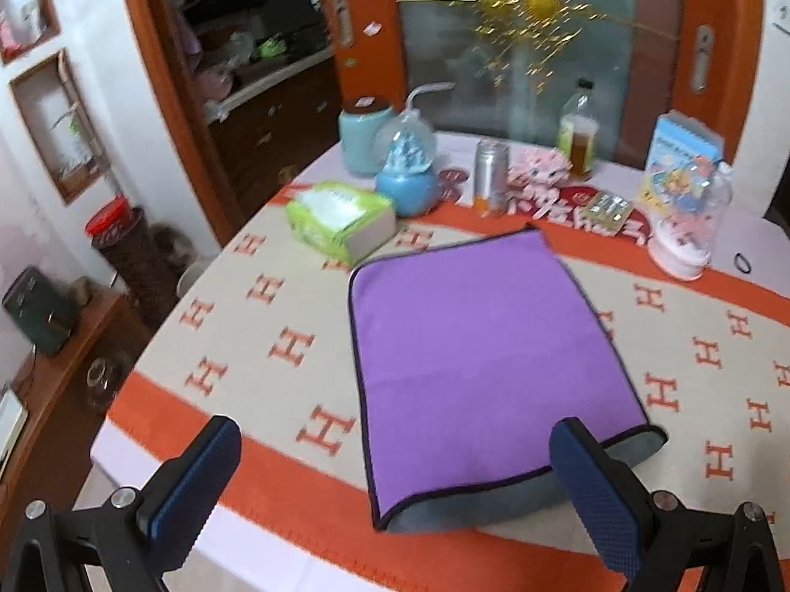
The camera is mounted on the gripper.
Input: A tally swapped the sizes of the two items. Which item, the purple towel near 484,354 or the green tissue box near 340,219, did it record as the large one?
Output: the green tissue box
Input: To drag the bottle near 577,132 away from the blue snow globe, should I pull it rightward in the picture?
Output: yes
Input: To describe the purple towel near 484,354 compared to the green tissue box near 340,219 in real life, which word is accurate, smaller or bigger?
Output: bigger
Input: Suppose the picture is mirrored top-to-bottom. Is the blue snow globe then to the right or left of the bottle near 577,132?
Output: left
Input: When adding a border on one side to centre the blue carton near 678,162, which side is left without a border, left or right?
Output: left
